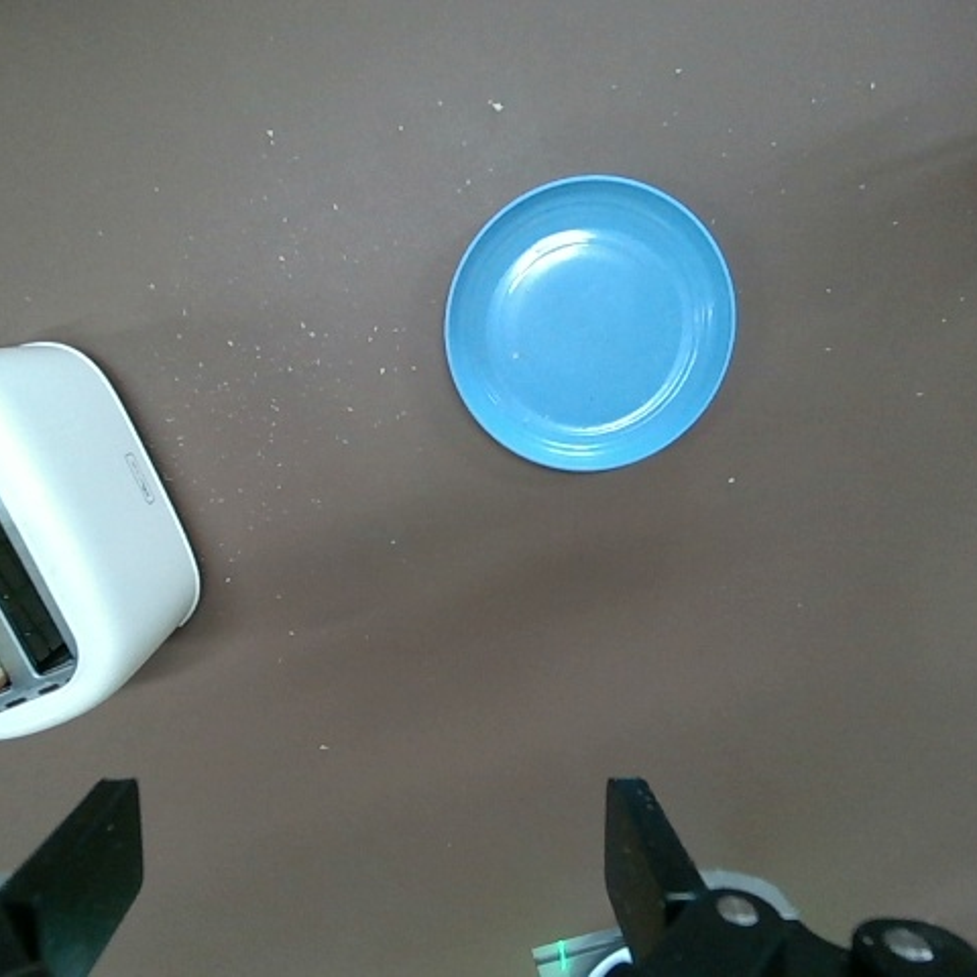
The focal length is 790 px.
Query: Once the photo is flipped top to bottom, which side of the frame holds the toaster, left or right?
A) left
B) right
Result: A
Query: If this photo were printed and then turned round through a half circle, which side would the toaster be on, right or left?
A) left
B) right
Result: B
